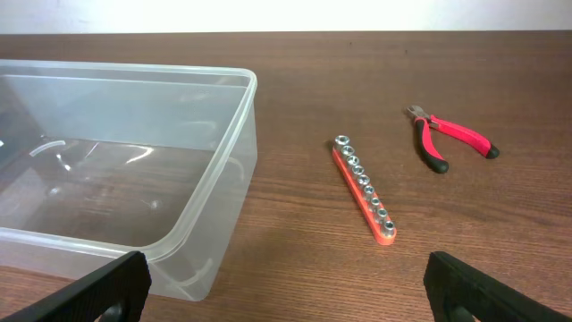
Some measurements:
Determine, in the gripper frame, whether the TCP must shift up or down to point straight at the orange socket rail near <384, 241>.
Shift down.
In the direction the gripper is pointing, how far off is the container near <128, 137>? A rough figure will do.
10 in in the pointing direction.
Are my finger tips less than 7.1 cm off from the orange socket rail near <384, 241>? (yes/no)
No
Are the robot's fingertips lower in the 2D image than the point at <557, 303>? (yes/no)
No.
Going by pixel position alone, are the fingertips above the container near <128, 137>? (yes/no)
No.
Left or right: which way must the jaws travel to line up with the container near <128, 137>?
That's left.
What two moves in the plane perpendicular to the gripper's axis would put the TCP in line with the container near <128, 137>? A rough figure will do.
Move 8 in to the left and 2 in down.
